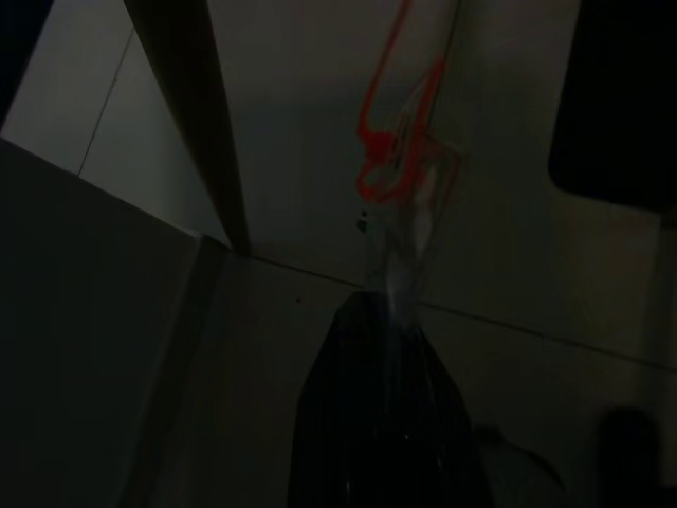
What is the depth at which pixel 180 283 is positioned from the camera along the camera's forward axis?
0.60 meters

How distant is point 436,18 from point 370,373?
2.640 ft

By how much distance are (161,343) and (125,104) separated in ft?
1.60

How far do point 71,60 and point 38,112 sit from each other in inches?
4.73

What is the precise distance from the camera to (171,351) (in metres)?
0.62

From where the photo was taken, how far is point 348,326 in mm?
85

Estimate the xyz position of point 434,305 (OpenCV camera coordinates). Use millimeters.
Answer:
(146, 76, 645)

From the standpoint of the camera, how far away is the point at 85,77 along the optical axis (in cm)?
81.4

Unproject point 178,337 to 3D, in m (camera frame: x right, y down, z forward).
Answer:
(-0.238, 0.122, 0.628)

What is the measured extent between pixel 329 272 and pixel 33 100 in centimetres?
68.9

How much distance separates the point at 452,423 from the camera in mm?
69

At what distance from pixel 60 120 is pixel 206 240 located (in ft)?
1.40

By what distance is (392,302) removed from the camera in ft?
0.29

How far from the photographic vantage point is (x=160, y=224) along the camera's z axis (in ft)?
1.77

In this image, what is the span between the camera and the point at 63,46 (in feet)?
2.71

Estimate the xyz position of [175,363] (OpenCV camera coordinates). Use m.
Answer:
(-0.247, 0.164, 0.636)

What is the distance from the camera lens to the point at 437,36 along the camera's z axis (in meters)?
0.72
